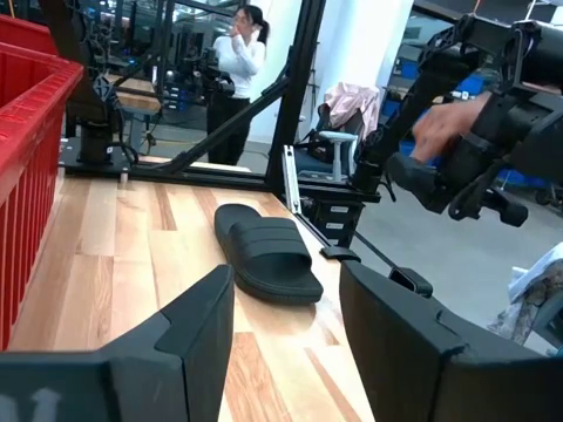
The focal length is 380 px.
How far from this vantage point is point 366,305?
87 millimetres

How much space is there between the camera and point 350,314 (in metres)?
0.10

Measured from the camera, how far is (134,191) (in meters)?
0.68

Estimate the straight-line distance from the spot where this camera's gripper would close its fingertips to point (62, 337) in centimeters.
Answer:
29.4

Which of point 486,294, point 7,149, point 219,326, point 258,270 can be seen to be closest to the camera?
point 219,326

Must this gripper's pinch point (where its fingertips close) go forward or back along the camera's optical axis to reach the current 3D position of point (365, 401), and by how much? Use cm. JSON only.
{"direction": "forward", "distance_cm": 22.6}

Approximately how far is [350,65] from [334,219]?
3011 millimetres

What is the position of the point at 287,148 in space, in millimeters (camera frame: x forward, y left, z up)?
(813, -12, 133)

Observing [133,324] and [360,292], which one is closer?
[360,292]

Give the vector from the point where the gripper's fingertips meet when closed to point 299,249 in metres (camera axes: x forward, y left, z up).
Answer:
(0.371, -0.019, -0.028)

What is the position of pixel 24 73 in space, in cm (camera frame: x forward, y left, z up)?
(48.7, 34.7, 18.6)

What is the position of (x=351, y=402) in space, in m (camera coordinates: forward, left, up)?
(0.330, -0.060, -0.166)

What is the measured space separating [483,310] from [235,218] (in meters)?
2.48

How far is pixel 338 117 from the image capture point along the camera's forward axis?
10.115ft

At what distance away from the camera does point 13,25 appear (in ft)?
6.84

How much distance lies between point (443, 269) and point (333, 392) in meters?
2.97

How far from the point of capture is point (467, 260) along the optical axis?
10.850 ft

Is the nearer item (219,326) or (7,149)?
(219,326)

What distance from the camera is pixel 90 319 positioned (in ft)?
1.12

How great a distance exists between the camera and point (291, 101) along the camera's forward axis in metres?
0.79

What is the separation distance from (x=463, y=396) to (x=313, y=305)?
413mm

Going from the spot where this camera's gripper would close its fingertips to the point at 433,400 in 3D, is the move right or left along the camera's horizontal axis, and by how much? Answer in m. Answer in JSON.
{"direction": "right", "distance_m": 0.022}

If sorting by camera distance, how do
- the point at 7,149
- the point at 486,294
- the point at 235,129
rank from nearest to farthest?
the point at 7,149, the point at 235,129, the point at 486,294

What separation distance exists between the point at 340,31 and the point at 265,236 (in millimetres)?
3553

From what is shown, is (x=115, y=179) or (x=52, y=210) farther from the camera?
(x=115, y=179)

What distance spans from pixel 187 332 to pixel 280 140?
0.77 m

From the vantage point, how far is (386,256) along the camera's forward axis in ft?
9.82
